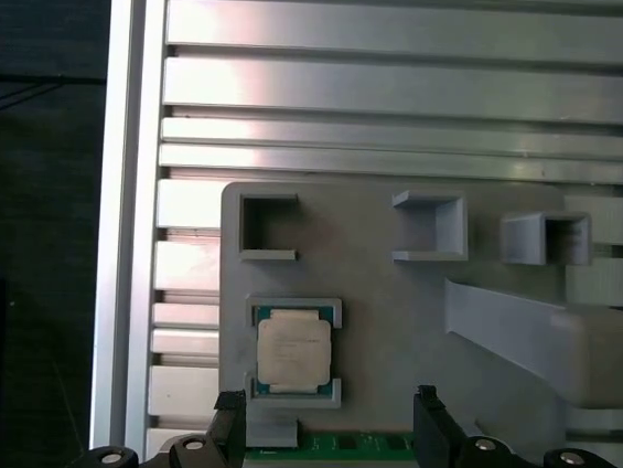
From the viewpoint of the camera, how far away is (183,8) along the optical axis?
28.4cm

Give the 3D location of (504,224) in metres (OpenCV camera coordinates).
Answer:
(0.121, -0.006, 0.276)

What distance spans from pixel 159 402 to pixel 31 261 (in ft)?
3.475

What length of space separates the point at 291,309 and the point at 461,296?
0.100 m

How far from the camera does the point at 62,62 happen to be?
3.767 ft

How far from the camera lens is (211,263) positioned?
0.920 ft

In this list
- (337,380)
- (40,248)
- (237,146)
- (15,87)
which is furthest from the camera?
(40,248)

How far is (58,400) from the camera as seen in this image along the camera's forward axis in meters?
1.107

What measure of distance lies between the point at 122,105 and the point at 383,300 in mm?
209

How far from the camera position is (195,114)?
0.285 metres

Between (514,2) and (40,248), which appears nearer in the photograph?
(514,2)

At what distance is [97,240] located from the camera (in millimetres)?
1128

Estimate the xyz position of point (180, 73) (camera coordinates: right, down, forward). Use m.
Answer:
(-0.086, -0.105, 0.283)

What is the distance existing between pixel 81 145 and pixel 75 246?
269 millimetres

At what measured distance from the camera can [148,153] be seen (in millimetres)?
281

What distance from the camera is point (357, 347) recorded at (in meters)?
0.274

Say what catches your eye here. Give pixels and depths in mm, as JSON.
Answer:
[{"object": "cpu", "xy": [292, 351], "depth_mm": 257}, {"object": "tray", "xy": [394, 318], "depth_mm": 275}]

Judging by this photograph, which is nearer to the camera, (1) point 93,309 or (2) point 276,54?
(2) point 276,54
